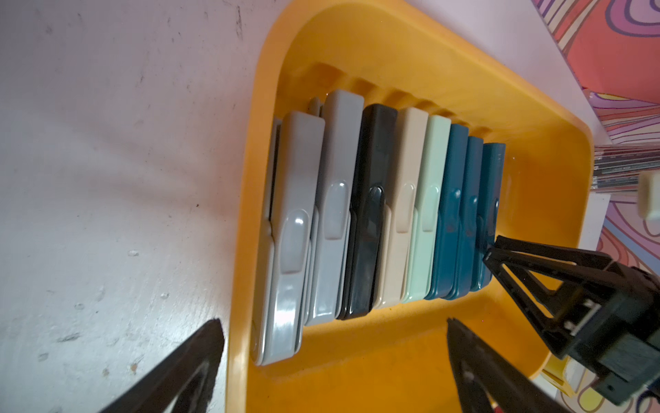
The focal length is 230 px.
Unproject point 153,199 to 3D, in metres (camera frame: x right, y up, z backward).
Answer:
(-0.097, 0.002, -0.126)

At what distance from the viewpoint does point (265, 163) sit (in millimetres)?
83

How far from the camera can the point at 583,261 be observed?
0.663ft

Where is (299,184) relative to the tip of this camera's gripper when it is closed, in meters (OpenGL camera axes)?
(-0.017, 0.059, -0.030)

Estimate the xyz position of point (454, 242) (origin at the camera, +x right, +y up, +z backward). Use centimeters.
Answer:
(10.6, -3.2, -19.7)

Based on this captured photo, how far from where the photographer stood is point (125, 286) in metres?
0.125

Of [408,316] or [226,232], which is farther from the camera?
[408,316]

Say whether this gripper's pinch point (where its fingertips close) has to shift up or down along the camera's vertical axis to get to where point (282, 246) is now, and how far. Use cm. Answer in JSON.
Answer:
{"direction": "up", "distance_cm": 2.8}

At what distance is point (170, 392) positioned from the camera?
0.219 ft

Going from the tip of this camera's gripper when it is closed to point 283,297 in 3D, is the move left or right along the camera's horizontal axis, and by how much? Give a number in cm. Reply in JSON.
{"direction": "left", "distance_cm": 2.7}

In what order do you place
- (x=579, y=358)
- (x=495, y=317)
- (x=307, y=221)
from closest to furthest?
(x=307, y=221), (x=579, y=358), (x=495, y=317)

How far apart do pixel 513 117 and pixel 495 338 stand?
0.235m

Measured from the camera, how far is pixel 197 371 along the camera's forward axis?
0.079 m

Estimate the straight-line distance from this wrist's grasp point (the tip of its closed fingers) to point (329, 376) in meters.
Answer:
0.124

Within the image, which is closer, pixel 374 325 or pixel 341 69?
pixel 341 69

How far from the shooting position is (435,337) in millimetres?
255

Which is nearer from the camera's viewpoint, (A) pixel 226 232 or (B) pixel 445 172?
(A) pixel 226 232

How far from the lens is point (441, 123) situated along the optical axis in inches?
6.71

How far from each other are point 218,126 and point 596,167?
0.594m

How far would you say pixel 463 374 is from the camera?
0.083m

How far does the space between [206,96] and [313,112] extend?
0.062m

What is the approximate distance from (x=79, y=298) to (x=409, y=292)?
20.1 centimetres

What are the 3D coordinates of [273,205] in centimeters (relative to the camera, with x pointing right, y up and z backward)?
(-3.2, -0.2, -13.0)

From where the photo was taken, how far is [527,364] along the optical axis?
0.245m

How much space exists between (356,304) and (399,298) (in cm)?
4.0

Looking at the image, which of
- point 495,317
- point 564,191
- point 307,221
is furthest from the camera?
point 495,317
